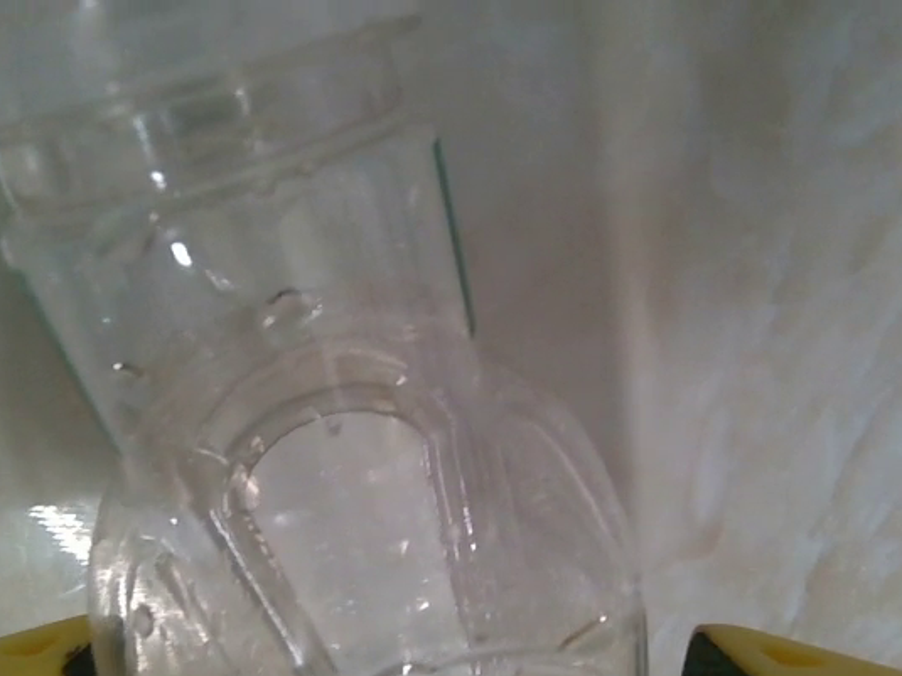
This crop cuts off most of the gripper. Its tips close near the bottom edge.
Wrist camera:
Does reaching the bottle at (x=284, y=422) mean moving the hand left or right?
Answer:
left
